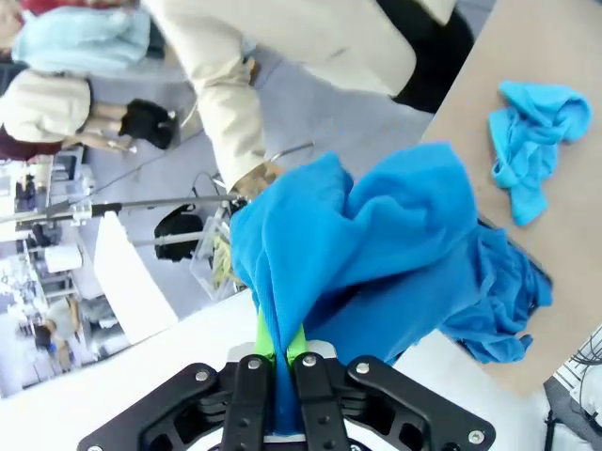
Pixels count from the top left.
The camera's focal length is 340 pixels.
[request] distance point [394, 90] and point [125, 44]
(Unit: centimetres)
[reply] 121.7 centimeters
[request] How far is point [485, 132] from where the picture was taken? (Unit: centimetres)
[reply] 63.4 centimeters
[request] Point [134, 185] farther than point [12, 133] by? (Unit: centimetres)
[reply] 151.0 centimeters
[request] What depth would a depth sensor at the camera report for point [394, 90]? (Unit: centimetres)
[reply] 81.6 centimeters
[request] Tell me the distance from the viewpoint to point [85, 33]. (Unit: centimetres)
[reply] 103.3 centimeters
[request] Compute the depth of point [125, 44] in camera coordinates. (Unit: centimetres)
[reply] 124.9 centimeters
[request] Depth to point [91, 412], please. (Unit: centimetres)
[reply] 76.7 centimeters
